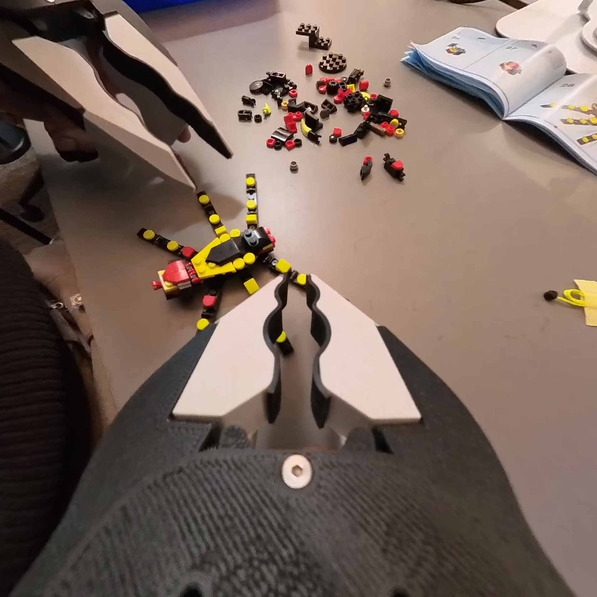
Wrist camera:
The depth of the spot at (250, 66) is 0.292 metres.
From the viewpoint of this photo, the spot at (226, 127) is 0.255 metres away.
The depth of the spot at (596, 410) is 0.150 metres.
The spot at (338, 28) is at a depth of 0.317 metres.
Looking at the spot at (138, 223) and the spot at (495, 413), what sits nearer the lens is the spot at (495, 413).
The spot at (77, 475) sits 0.152 metres from the camera.
